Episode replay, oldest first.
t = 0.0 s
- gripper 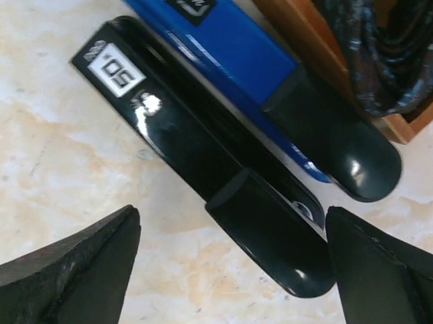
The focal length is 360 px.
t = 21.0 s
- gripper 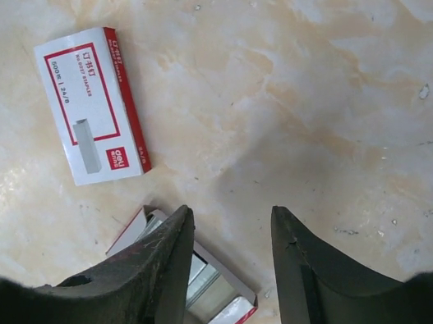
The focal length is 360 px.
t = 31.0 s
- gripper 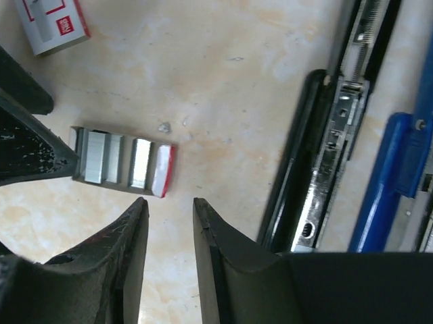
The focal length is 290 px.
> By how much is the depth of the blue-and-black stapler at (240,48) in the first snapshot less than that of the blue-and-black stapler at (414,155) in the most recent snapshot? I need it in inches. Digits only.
1
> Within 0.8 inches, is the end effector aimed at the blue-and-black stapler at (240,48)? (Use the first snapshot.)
Nope
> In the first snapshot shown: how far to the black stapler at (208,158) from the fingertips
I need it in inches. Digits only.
1
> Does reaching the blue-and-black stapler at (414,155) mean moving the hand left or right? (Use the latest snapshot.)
right
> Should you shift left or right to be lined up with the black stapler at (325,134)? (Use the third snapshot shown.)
right
